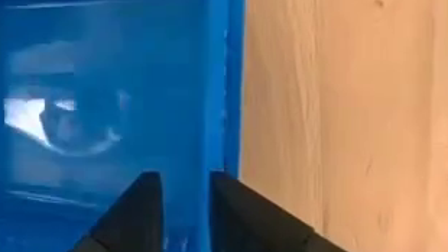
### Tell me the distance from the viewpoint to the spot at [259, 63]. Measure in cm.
25.1 cm

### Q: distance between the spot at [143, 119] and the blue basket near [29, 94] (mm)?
72 mm

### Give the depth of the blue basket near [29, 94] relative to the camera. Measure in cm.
26.1 cm

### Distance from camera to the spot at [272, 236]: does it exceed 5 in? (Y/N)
N

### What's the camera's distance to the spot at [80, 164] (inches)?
10.3 in

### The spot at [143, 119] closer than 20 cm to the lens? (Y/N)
N

